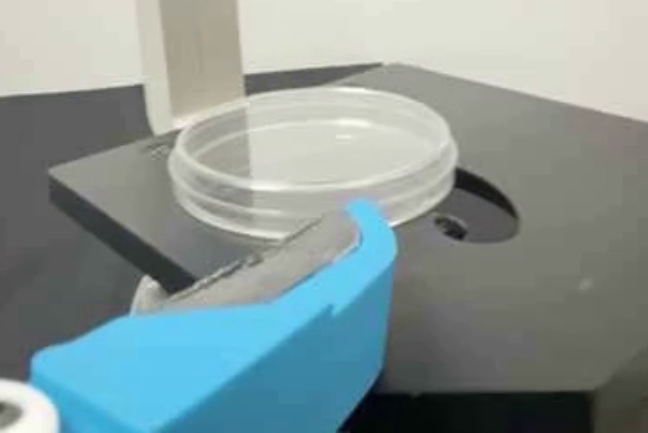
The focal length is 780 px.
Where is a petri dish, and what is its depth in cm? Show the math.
Location: (275, 159)
Endpoints: (172, 178), (453, 143)
Span in the image = √((453 − 172)² + (178 − 143)²) = 283 px
Real span ≈ 8.5 cm
Distance from the camera = focal length × real span / span in the image = 780 × 8.5 / 283 = 23.4 cm
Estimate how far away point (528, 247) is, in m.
0.203
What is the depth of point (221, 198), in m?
0.222
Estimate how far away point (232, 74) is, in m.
0.343
